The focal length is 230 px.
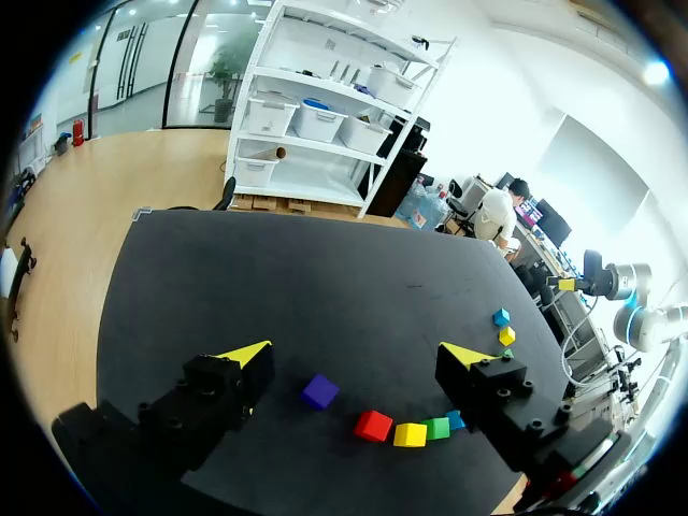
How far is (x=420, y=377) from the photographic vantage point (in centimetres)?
30.6

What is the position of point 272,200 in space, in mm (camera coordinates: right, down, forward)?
(-611, -468, 1569)

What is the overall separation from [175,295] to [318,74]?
63.70 inches

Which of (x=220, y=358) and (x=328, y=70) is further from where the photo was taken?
(x=328, y=70)

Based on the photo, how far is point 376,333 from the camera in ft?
1.095

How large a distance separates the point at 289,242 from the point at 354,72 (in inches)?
53.60

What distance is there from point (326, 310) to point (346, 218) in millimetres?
1584

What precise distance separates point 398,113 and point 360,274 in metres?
1.360

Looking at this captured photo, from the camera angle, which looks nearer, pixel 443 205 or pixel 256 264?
pixel 256 264

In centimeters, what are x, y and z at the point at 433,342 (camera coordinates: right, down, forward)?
(14.0, 14.0, 36.6)

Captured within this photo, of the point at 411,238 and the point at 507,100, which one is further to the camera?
the point at 507,100

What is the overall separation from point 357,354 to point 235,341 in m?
0.163

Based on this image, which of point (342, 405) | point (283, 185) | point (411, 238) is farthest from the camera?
point (283, 185)

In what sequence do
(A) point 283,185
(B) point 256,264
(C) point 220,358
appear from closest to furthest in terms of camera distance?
(C) point 220,358
(B) point 256,264
(A) point 283,185

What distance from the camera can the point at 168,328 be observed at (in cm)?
19.9

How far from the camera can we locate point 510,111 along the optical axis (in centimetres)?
190.7

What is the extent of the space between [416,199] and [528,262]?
1.761 metres

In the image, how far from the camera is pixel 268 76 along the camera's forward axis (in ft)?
3.819

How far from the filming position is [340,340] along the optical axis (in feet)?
0.991

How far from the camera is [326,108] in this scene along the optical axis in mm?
1293

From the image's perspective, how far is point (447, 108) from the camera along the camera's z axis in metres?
1.825

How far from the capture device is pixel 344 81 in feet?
3.562

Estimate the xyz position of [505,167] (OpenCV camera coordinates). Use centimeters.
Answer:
(225.5, -143.2, 260.4)
